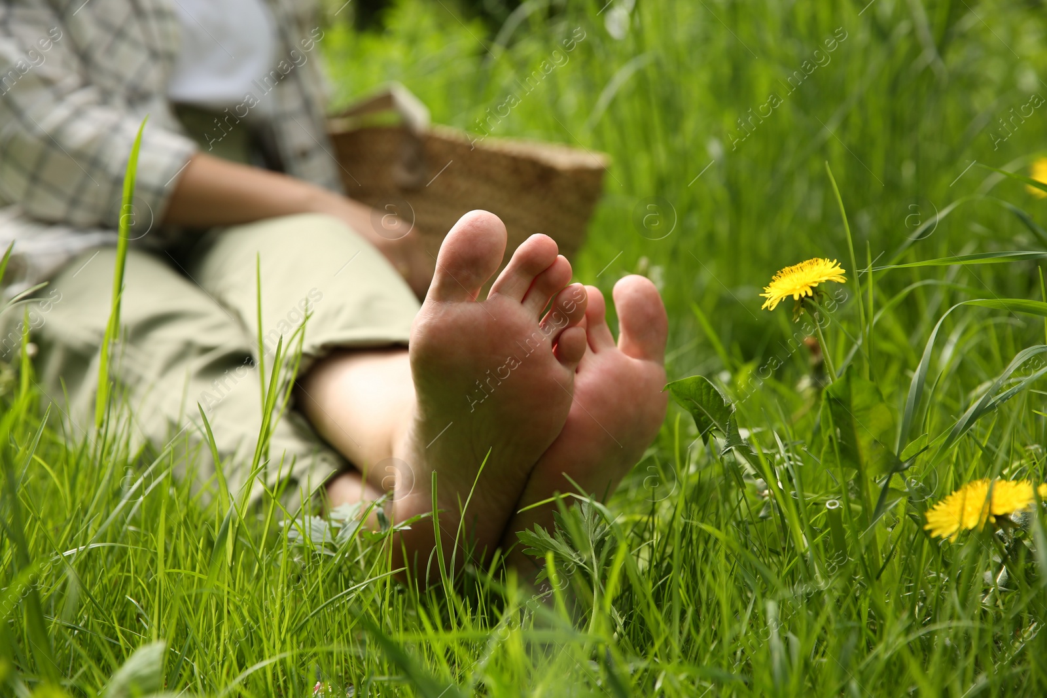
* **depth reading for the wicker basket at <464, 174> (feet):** 5.0
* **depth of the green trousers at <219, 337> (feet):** 3.8
